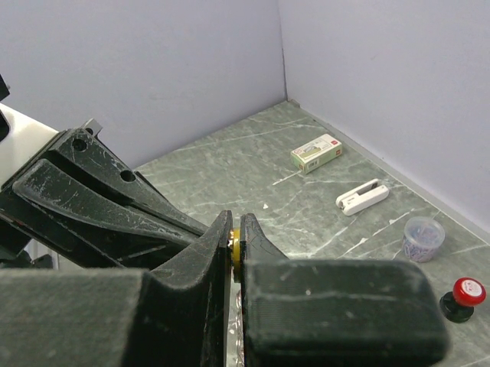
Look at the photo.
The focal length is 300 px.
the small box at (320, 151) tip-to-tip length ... 118 millimeters
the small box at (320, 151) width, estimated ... 61 millimeters
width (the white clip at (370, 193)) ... 42 millimeters
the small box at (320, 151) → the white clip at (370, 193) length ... 154 millimeters
